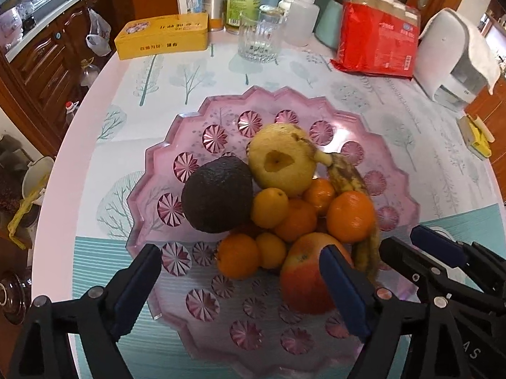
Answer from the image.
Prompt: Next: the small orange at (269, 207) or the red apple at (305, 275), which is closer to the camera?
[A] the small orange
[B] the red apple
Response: [B]

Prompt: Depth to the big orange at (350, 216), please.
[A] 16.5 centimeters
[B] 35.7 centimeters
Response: [A]

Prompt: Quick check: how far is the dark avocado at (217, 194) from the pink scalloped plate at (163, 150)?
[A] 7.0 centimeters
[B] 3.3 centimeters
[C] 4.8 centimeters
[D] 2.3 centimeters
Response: [A]

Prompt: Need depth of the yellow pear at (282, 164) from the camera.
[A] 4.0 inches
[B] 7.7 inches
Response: [B]

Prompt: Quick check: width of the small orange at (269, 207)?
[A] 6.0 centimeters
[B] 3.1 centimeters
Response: [B]

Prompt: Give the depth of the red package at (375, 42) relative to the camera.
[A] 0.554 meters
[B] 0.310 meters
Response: [B]

